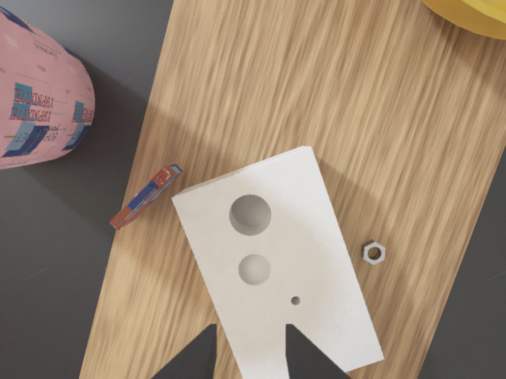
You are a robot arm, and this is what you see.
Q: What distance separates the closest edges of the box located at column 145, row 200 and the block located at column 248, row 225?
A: about 1.0cm
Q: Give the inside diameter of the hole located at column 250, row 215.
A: about 2.8cm
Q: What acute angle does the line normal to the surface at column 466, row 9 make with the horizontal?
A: about 0°
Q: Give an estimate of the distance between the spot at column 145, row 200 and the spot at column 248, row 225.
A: about 7.5cm
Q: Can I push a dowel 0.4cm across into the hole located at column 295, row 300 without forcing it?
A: yes
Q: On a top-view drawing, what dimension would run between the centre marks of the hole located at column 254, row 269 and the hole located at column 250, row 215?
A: about 3.7cm
